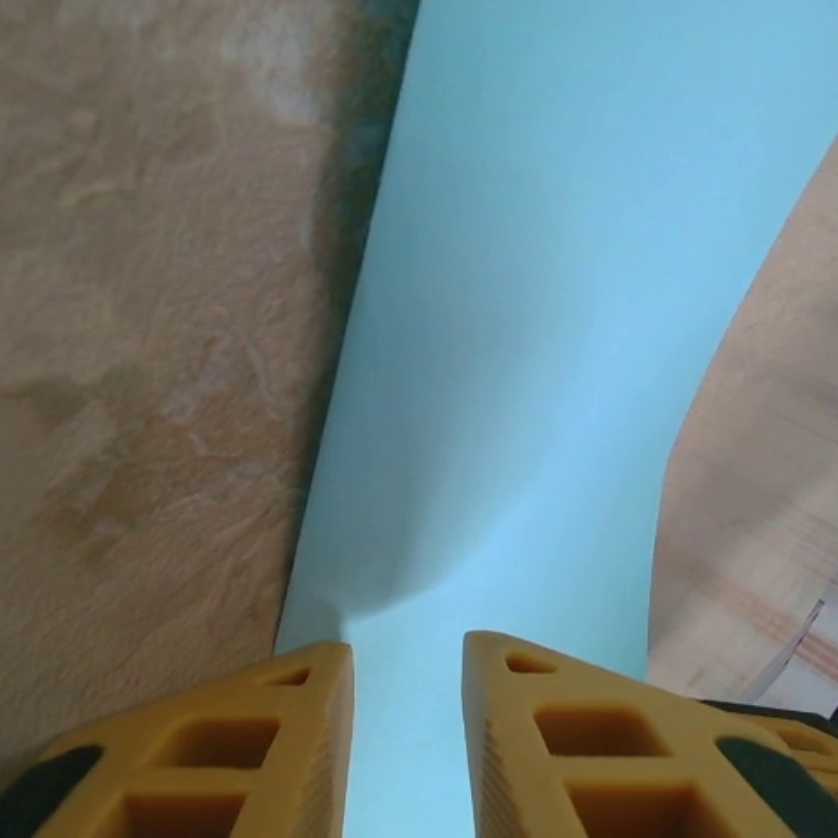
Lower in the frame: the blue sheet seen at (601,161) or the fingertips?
The fingertips

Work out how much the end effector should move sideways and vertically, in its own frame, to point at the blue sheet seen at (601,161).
Right 2.4 centimetres; up 6.4 centimetres

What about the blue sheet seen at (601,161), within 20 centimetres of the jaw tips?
Yes

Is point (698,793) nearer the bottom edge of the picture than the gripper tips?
Yes

